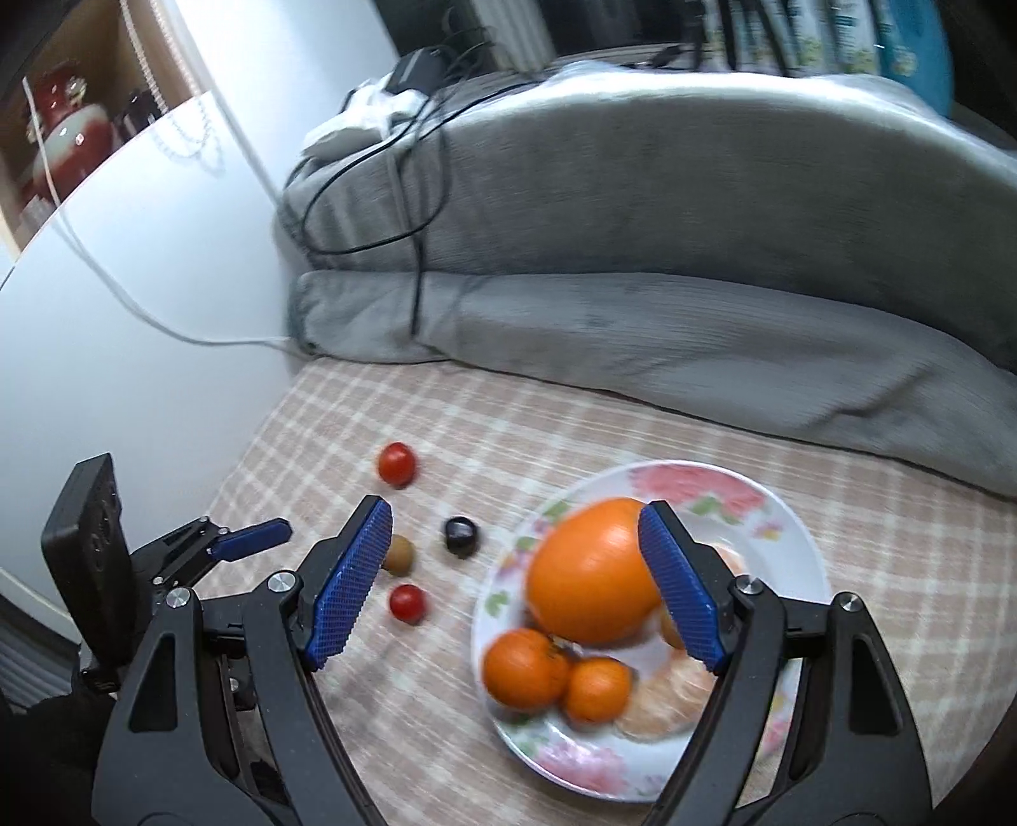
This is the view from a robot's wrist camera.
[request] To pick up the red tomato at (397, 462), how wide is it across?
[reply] About 1.2 inches across.
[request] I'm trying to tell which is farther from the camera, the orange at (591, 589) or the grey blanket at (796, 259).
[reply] I think the grey blanket.
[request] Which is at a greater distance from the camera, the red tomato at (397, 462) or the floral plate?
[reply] It's the red tomato.
